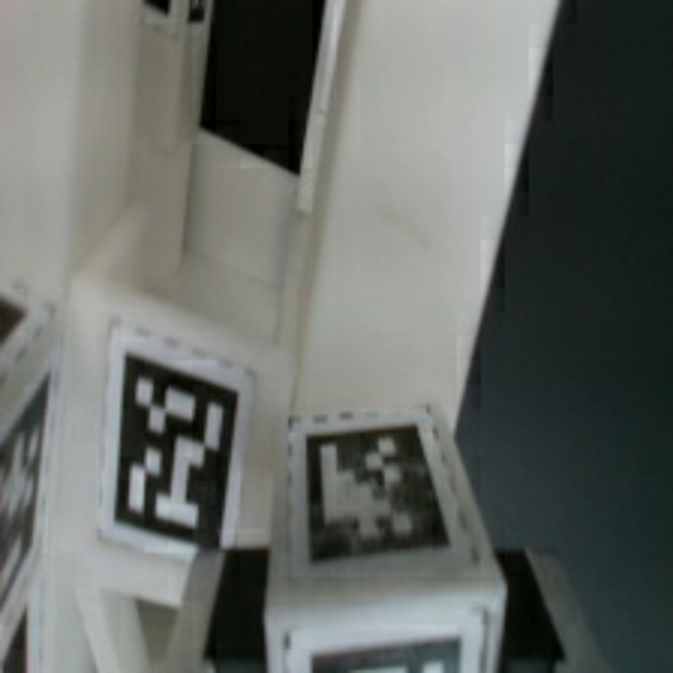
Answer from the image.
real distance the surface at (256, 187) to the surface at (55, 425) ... 10.0 centimetres
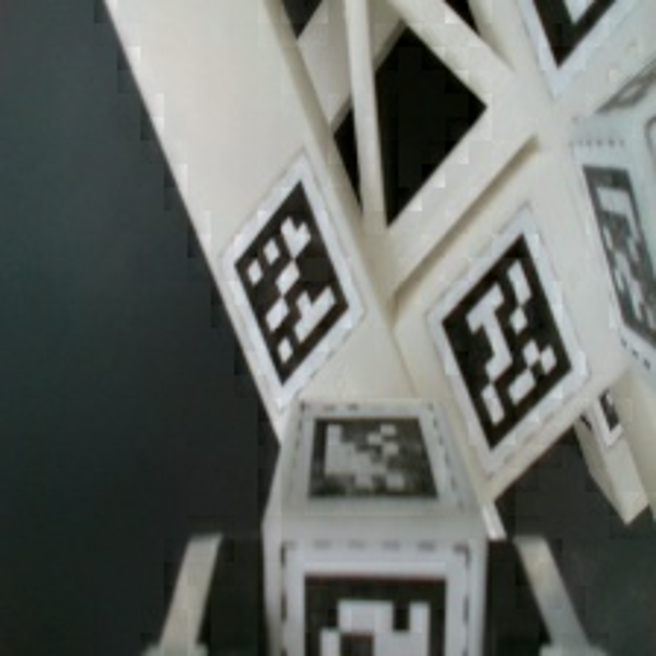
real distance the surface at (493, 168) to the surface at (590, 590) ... 14.8 centimetres
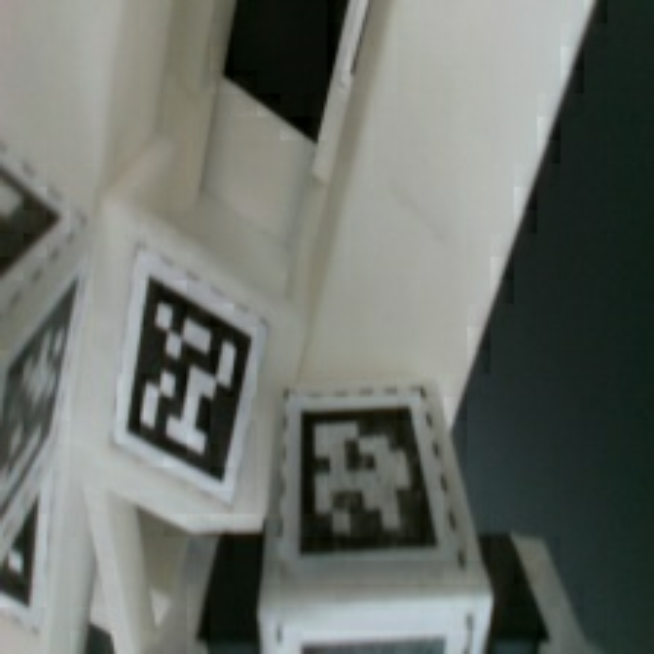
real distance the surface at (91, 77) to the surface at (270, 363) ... 4.5 centimetres
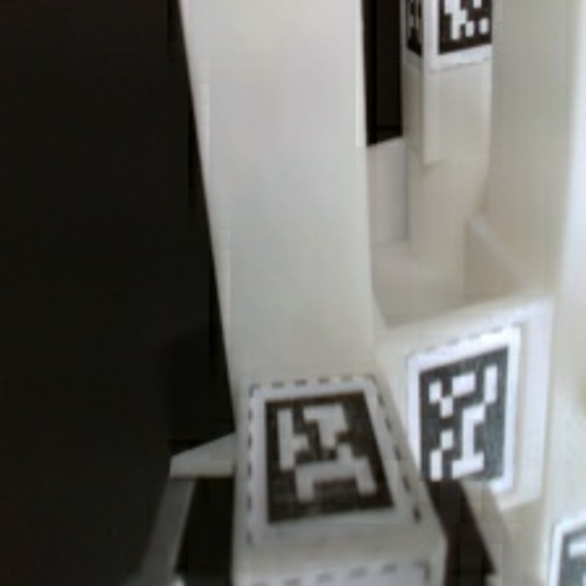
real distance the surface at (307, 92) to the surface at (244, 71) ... 1.1 centimetres
